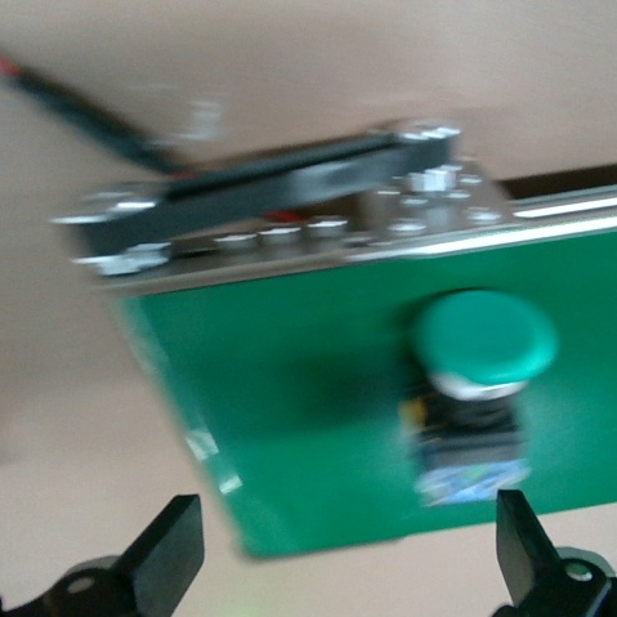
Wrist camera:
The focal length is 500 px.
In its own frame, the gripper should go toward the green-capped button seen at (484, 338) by 4 cm to the right and 5 cm up.
